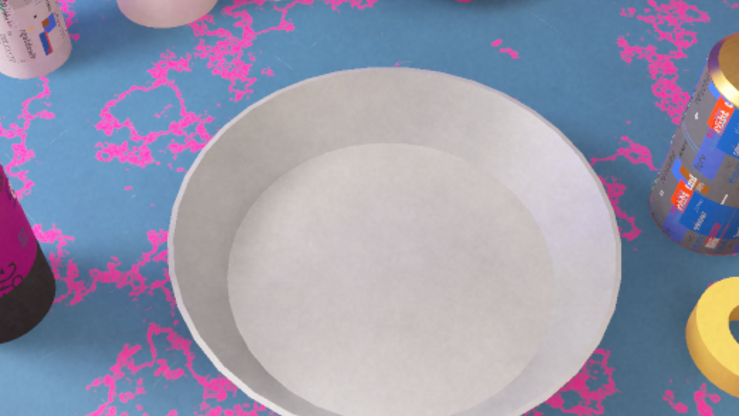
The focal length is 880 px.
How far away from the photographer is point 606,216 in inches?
18.93

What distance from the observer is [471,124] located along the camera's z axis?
544mm

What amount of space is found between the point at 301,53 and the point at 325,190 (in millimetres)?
127

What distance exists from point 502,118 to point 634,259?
0.11 meters

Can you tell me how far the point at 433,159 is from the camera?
55.3cm

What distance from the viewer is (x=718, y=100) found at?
0.44 m

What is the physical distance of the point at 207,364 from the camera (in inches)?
18.55

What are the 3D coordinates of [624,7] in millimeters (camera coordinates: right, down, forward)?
(189, -148, 649)

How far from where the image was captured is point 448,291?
49.6 centimetres

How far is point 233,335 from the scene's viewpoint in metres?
0.47

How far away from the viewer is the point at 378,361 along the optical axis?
0.47 metres

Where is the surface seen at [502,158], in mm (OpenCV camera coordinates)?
(82, -30, 540)

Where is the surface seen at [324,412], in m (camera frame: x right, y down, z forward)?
(-0.022, 0.101, 0.442)

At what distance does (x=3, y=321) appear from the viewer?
1.514 feet
